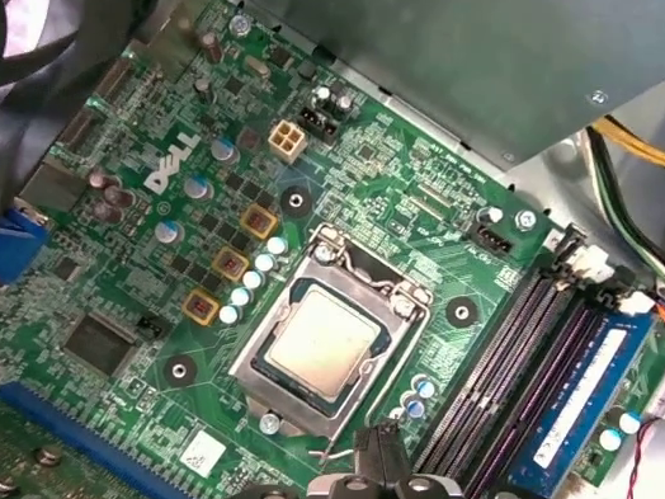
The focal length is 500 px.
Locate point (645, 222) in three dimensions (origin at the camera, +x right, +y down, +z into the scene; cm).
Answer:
(13.1, -1.1, 20.3)

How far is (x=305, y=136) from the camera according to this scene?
190mm

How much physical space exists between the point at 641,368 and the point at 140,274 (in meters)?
0.193

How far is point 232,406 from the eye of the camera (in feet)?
0.600

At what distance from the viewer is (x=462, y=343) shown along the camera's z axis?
0.187 m

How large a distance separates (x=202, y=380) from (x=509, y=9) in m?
0.153

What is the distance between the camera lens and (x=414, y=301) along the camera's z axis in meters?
0.185

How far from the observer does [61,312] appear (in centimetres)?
18.3

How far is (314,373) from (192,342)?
0.046 metres

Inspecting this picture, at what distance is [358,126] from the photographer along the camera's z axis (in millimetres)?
193

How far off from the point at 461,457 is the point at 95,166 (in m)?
0.171

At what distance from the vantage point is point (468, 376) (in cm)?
18.2

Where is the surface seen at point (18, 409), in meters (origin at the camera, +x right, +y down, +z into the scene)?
(-0.105, 0.053, 0.169)

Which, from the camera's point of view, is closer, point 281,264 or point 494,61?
point 494,61

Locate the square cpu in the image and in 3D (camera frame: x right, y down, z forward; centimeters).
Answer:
(317, 344), at (-0.5, 3.4, 18.1)

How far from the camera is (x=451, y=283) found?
0.620 ft

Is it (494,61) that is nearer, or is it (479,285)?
(494,61)

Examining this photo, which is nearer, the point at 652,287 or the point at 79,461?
the point at 79,461
